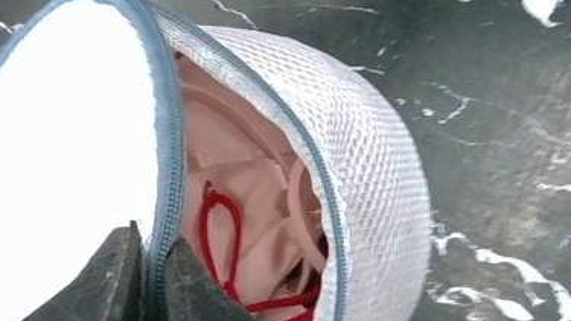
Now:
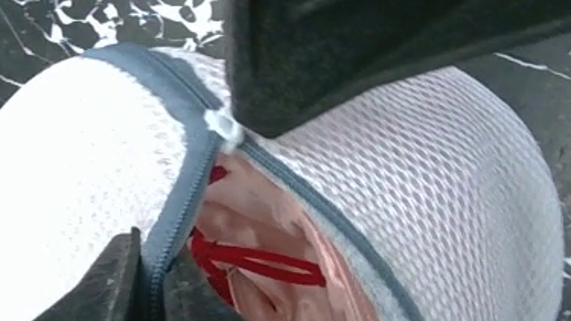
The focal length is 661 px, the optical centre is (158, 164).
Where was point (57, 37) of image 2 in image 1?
out of view
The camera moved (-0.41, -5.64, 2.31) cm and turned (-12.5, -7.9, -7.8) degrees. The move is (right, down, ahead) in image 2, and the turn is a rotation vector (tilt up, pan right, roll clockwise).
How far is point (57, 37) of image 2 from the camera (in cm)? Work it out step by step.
Same point in image 1: out of view, so can't triangulate
Depth by eye ≈ 34.6 cm
